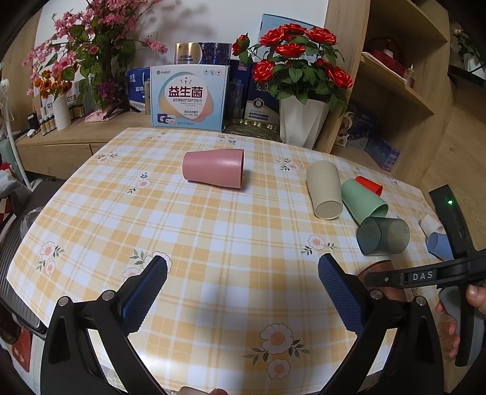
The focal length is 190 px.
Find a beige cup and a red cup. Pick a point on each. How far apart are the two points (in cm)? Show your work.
Beige cup: at (323, 176), depth ≈ 32.7 cm
Red cup: at (220, 167), depth ≈ 30.8 cm
Gap across the image ≈ 18.9 cm
Depth gap = 32.7 - 30.8 = 1.9 cm
Total distance = √(gap across the image² + depth gap²) = √(18.9² + 1.9²) = 19.0 cm
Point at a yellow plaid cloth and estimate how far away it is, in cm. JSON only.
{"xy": [243, 316], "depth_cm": 18.6}
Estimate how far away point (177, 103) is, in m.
0.557
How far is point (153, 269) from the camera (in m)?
0.090
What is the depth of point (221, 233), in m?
0.272
